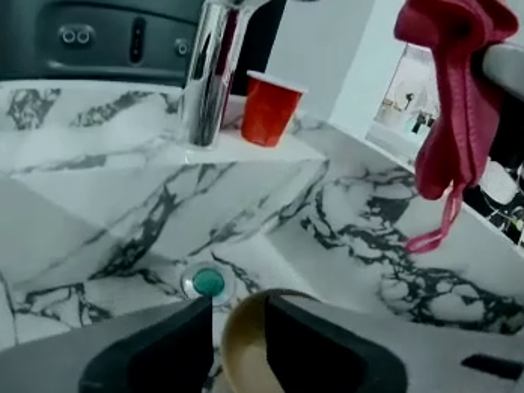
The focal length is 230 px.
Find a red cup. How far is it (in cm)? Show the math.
Pixel: (270, 115)
Endpoints: (244, 103), (289, 120)
Span in pixels = sqrt((289 - 244)**2 + (120 - 103)**2) = 48 px
Real span ~ 5.5 cm
Depth = focal length * real span / span in pixels = 230 * 5.5 / 48 = 26.4 cm
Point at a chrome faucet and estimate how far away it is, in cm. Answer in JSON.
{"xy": [229, 30], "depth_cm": 16.6}
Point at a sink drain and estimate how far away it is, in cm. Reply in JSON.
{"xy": [205, 285], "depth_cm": 23.8}
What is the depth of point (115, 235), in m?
0.187
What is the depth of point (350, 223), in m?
0.306
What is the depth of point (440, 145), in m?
0.110
